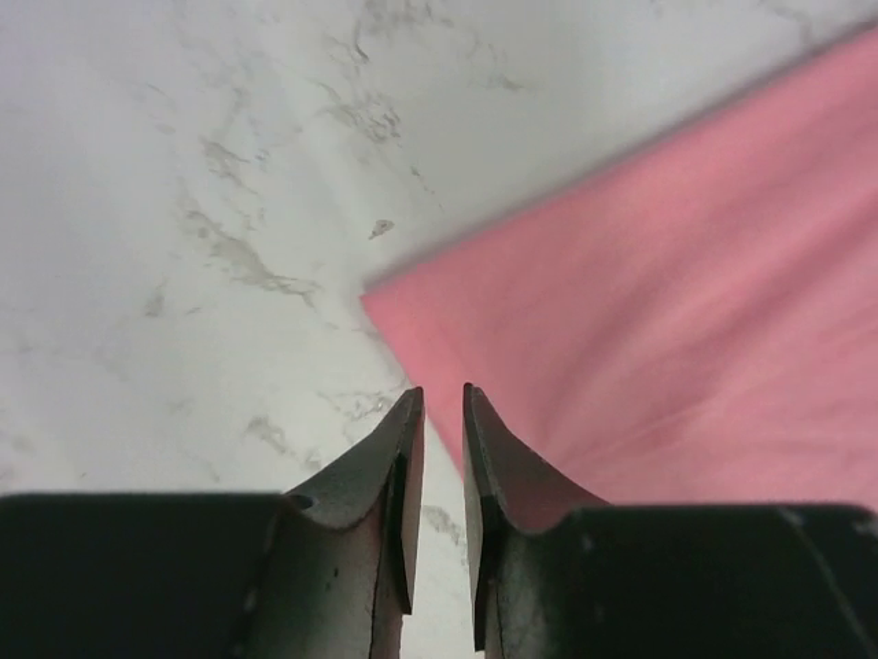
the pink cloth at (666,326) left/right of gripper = right
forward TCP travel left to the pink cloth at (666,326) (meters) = 0.067
